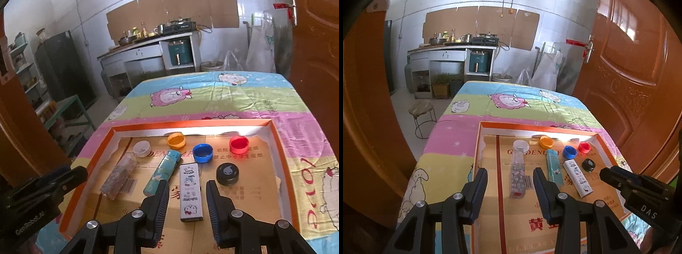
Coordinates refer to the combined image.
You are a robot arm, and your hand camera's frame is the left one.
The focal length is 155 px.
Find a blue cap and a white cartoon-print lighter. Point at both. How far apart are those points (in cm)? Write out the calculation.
Blue cap: pixel (203, 153), depth ≈ 22.1 cm
White cartoon-print lighter: pixel (190, 192), depth ≈ 17.6 cm
Difference across the image ≈ 4.8 cm
Depth difference = 22.1 − 17.6 = 4.5 cm
Total distance = √(difference across the image² + depth difference²) = √(4.8² + 4.5²) = 6.6 cm
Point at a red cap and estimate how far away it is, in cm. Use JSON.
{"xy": [238, 144], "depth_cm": 22.9}
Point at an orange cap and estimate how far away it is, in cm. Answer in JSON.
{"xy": [176, 140], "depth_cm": 25.8}
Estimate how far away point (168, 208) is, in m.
0.18
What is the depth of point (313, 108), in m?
0.55
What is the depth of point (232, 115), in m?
0.30
